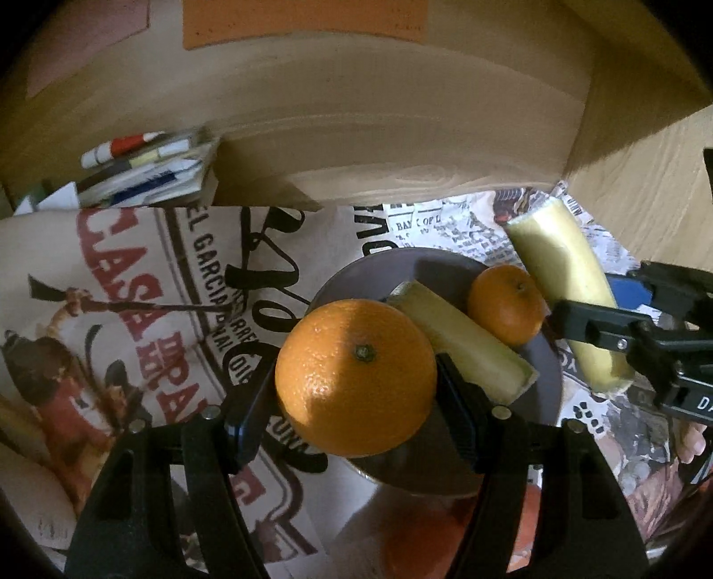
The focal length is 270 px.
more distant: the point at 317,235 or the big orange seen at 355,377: the point at 317,235
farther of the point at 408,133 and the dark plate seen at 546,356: the point at 408,133
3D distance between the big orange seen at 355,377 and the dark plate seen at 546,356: 17.4cm
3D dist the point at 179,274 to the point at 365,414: 12.7cm
